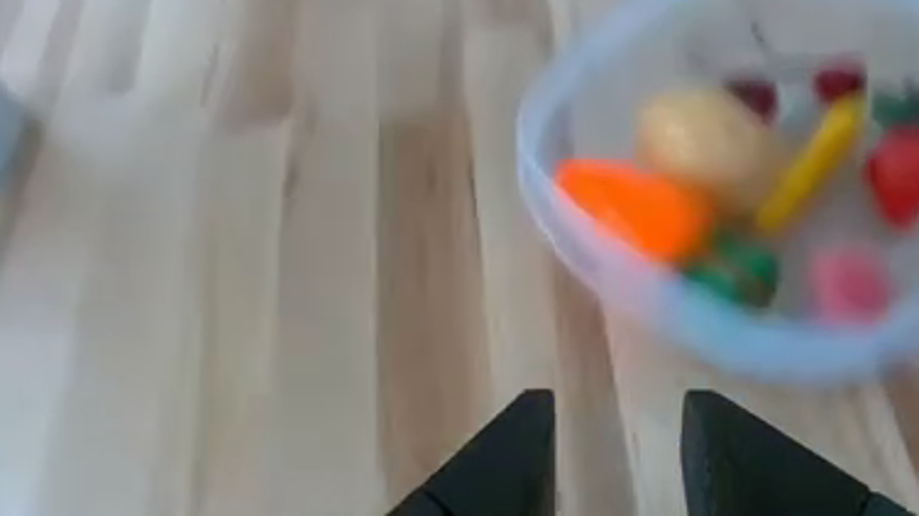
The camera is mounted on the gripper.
Using pixel coordinates with the origin at the top-left corner, does the yellow banana have a smaller x value than the orange carrot?
no
Would cropping away the right half of the photo leave the orange carrot in it?
no
Poking the yellow banana so it moves toward the image's vertical centre line: left or right side?
right
